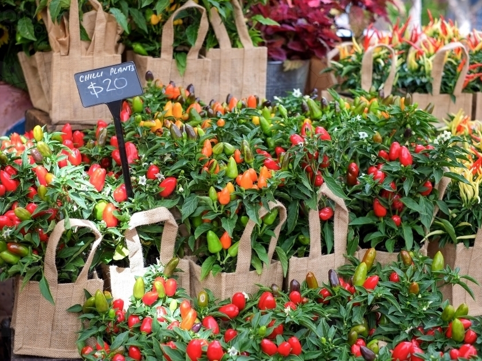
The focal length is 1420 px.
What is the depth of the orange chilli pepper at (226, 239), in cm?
270.6
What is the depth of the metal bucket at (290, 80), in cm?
350.4
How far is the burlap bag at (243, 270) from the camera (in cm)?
272.1
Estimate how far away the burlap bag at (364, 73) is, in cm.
334.0
